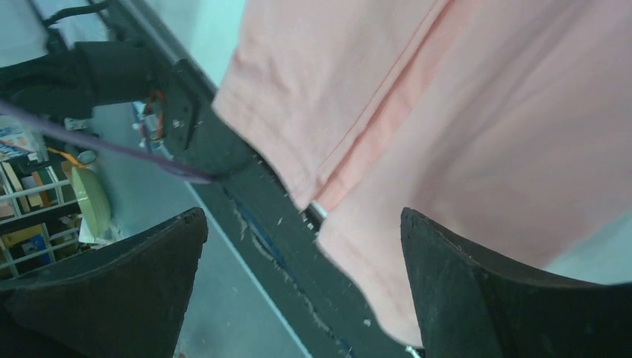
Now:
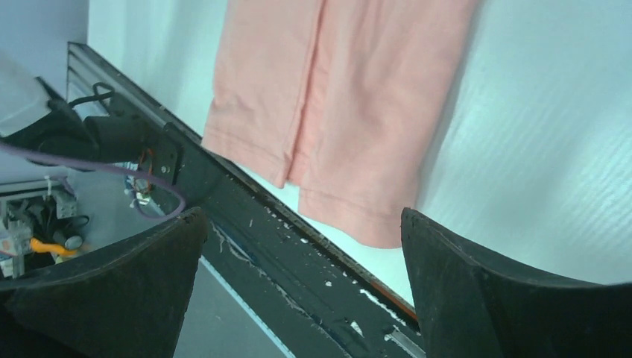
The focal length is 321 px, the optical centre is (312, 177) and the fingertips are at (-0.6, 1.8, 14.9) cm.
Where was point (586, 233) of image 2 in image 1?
out of view
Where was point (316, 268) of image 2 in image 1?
[355, 301]
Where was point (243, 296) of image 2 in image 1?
[265, 287]
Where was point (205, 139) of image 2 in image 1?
[218, 101]
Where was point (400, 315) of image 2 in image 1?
out of view
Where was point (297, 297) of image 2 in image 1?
[326, 316]
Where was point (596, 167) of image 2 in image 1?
out of view
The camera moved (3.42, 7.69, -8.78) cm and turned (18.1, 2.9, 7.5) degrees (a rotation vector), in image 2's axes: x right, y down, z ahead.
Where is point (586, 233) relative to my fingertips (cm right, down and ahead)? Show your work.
Same point in image 1: out of view, so can't triangulate
Estimated depth ≈ 16.8 cm
Right of the camera ≈ 14.6 cm
Down from the camera ≈ 3.0 cm
From the fingertips = (right, down, depth) - fingertips = (14.6, 3.0, 16.8) - (-0.6, 1.8, 14.9) = (15.2, 1.2, 1.9) cm
Between the fingers? no
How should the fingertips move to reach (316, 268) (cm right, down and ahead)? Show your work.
Same point in image 1: (355, 301)
Lens distortion: small
Without the rotation = (355, 301) rotated by (-18.1, -2.9, -7.5) degrees = (372, 429)
Disparity in y = 429 - 268 = 161 px
Pixels from centre = 429 - 177 = 252 px
Depth = (focal length × move down - pixels from centre × move ahead) / disparity = (321 × 7.69 - 252 × (-8.78)) / 161 = (2468.49 - (-2212.56)) / 161 = 4681.05 / 161 = 29.1 cm
Right of the camera = (x - centre x) × depth / focal length = (316 - 312) × 29.1 / 321 = 0.4 cm
Down from the camera = (y - centre y) × depth / focal length = (268 - 177) × 29.1 / 321 = 8.2 cm
From the fingertips = (right, down, depth) - fingertips = (0.4, 8.2, 29.1) - (-0.6, 1.8, 14.9) = (1.0, 6.4, 14.2) cm
Between the fingers? no
